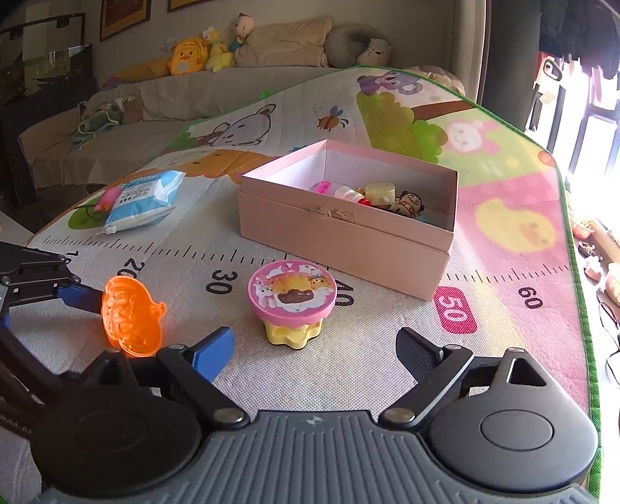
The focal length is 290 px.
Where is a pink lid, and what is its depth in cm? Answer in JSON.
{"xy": [293, 306], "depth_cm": 16.4}
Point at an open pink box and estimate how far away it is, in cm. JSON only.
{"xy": [341, 237], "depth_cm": 23.9}
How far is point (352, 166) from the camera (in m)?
0.40
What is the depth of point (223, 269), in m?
0.25
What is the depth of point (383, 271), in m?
0.24
